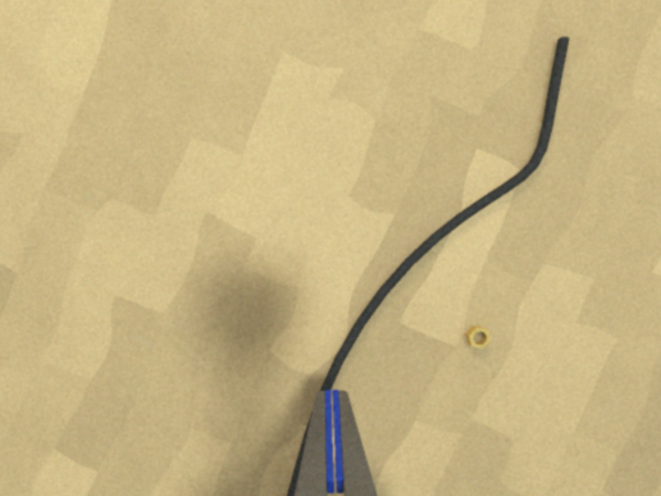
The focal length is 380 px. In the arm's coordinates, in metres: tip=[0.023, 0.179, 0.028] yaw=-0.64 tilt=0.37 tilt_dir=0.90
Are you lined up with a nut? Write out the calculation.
Nut: at (482, 341)
Going straight down, the gripper lands at: (330, 365)
Gap right in the image ≈ 0.076 m
Gap up in the image ≈ 0.010 m
Image right, in the arm's axes = (cos(yaw), sin(yaw)) = (cos(-0.64), sin(-0.64)) = (0.802, -0.597)
Image up, in the arm's axes = (-sin(yaw), cos(yaw)) = (0.597, 0.802)
Move = gap right · image right + gap up · image up = 0.076 · (0.802, -0.597) + 0.010 · (0.597, 0.802) = (0.067, -0.037) m
Target = tip + move = (0.023, 0.179) + (0.067, -0.037) = (0.090, 0.142) m
Length of the move = √(0.067² + (-0.037)²) = 0.077 m
Lined up (within 0.02 m)? 0.077 ≥ 0.02, so no
